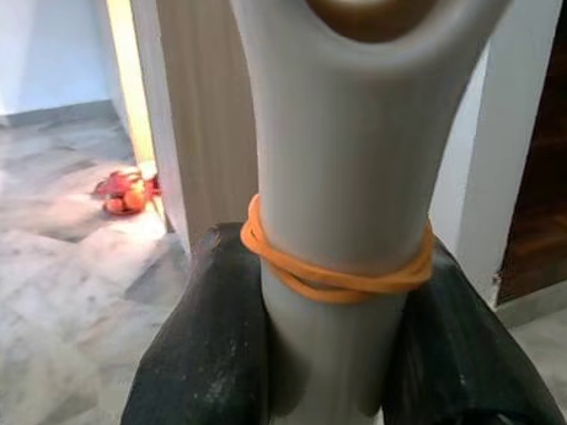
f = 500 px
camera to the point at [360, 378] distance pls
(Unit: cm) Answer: 7.2
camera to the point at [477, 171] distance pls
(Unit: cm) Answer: 94.2
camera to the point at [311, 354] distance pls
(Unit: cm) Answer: 6.8
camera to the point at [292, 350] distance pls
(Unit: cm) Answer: 6.9
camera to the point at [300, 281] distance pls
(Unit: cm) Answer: 6.2
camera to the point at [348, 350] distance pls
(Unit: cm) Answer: 6.7
